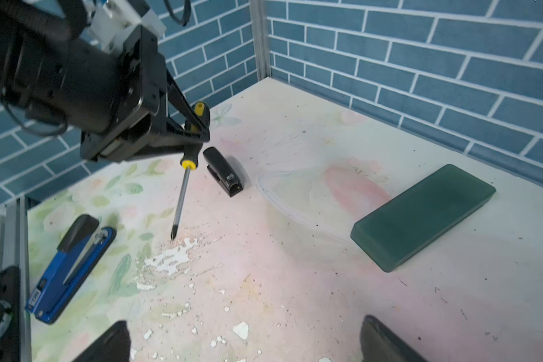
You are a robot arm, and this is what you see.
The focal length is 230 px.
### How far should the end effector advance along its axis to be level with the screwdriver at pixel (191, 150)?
6.3 inches from the fingertips.

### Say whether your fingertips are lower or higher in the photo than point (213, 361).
In the photo, the fingertips appear higher than point (213, 361).

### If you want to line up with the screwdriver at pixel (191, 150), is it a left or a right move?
Left for the screwdriver at pixel (191, 150).

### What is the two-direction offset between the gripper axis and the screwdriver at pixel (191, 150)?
Move the gripper 1.8 inches to the left and 0.9 inches up.

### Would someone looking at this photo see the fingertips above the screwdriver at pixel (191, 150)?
No.

